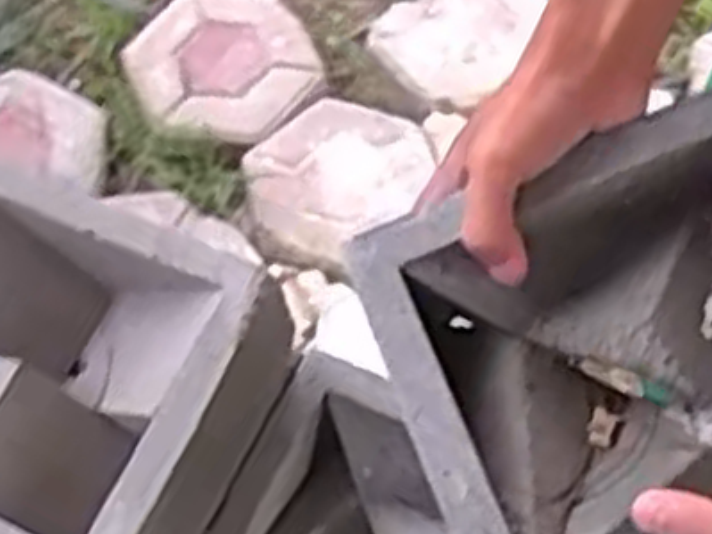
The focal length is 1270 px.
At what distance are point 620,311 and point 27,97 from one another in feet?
3.091

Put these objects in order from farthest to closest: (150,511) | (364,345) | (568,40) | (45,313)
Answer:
(364,345) → (45,313) → (150,511) → (568,40)

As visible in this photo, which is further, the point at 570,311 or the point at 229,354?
the point at 229,354

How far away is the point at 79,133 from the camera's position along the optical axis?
4.534 ft

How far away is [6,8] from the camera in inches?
58.67

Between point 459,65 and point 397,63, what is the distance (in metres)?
0.069

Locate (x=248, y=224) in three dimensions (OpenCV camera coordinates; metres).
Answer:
(-0.110, -0.043, 1.323)

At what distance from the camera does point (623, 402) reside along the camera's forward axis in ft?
1.936

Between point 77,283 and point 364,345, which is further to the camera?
point 364,345

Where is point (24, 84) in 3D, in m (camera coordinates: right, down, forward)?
(-0.348, -0.190, 1.372)

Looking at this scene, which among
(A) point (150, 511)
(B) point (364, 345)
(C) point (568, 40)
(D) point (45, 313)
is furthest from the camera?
(B) point (364, 345)

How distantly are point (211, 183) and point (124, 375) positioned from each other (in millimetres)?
678

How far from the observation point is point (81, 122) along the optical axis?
138.6 cm

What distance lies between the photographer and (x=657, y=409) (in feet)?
1.900

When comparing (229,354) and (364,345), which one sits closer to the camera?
(229,354)

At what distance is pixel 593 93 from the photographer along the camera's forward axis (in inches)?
21.84

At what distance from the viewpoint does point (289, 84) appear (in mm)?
1403

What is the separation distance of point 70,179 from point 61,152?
3.0 centimetres

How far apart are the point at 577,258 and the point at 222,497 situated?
0.837 ft

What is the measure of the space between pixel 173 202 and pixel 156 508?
2.453 feet

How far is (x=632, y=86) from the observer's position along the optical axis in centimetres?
56.7

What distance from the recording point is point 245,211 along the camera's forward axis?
4.352 feet

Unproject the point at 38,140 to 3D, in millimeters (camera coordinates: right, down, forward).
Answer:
(-334, -132, 1369)
